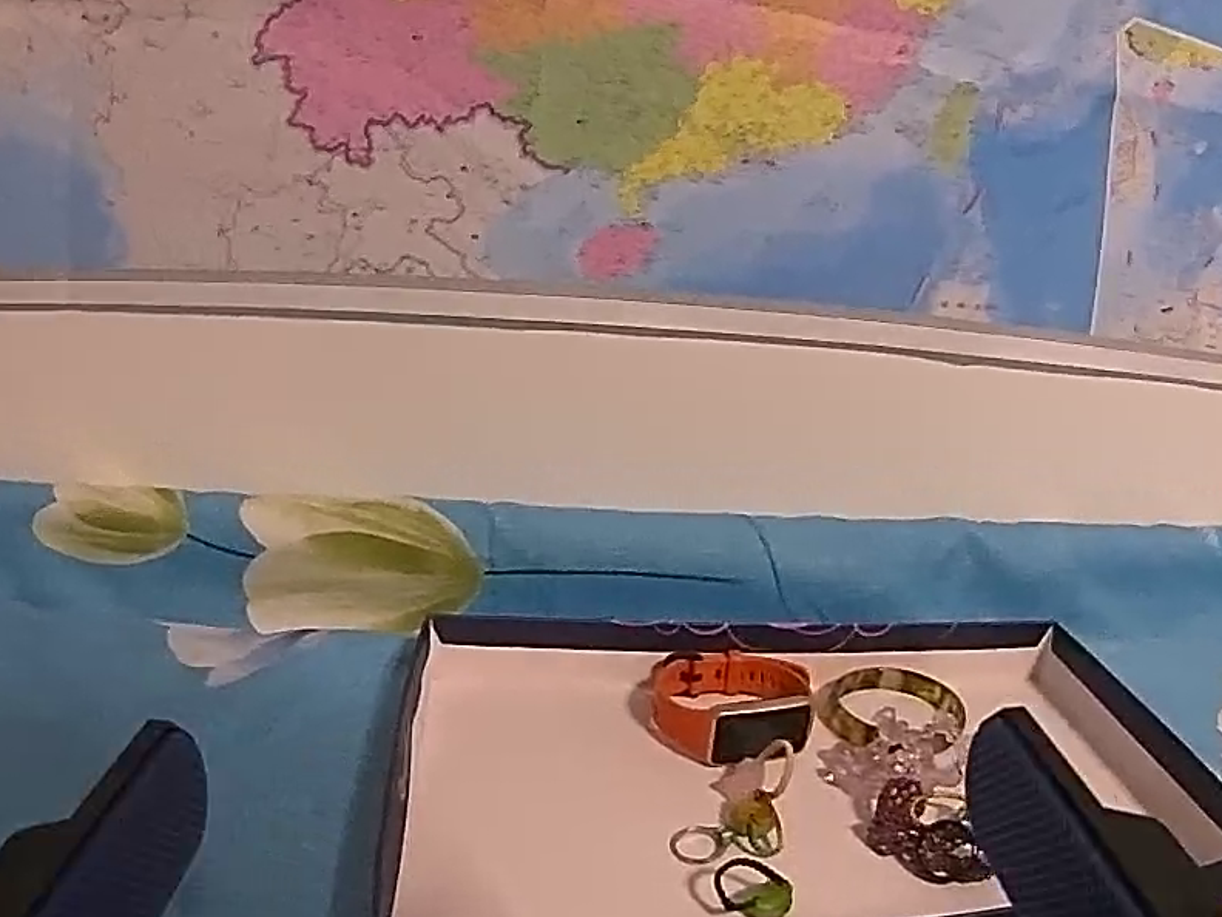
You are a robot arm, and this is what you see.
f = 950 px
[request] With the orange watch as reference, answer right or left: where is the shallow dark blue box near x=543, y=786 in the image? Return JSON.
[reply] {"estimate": "left"}
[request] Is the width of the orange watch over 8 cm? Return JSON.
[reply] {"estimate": false}
